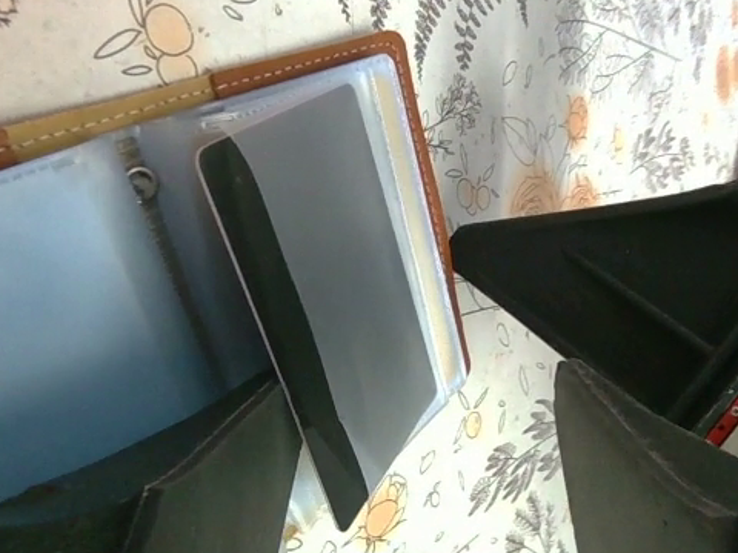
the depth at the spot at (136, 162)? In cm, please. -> Approximately 12.4 cm.
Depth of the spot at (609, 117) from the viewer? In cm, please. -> Approximately 28.8 cm.
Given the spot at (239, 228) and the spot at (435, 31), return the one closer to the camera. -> The spot at (239, 228).
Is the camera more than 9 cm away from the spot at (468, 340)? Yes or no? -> Yes.
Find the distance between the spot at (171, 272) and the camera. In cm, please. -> Approximately 12.6 cm.
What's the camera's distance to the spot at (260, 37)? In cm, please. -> Approximately 14.9 cm.
